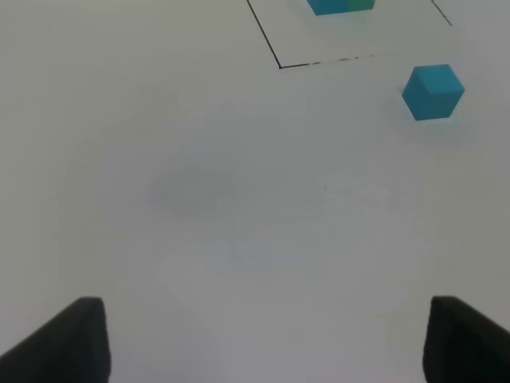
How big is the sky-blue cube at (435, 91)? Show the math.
Physical size ~ 6.2 cm
Edges: (402, 95), (464, 88)
Size in pixels = sqrt((464 - 402)**2 + (95 - 88)**2) = 62 px
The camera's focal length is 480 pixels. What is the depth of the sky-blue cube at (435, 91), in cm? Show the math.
Depth = focal length * physical size / size in pixels = 480 * 6.2 / 62 = 48.0 cm
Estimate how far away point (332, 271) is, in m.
0.391
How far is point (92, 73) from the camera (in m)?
0.514
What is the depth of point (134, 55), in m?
0.537
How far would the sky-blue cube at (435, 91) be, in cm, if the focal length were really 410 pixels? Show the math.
Depth = focal length * physical size / size in pixels = 410 * 6.2 / 62 = 41.0 cm
